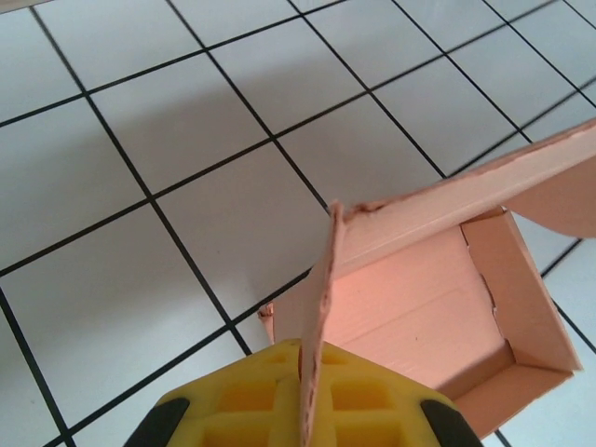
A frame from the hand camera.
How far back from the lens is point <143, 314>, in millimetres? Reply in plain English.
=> Point <143, 314> appears at a camera distance of 219 mm.
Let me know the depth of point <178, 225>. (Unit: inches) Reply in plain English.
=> In this image, the depth of point <178, 225> is roughly 9.6 in.
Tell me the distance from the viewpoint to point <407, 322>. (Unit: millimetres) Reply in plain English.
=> The distance from the camera to point <407, 322> is 217 mm.
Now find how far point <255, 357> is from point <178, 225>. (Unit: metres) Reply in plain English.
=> Between point <178, 225> and point <255, 357>, the distance is 0.179 m.
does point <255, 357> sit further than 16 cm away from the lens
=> No.
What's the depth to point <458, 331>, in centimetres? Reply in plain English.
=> Looking through the camera, point <458, 331> is about 22.5 cm away.
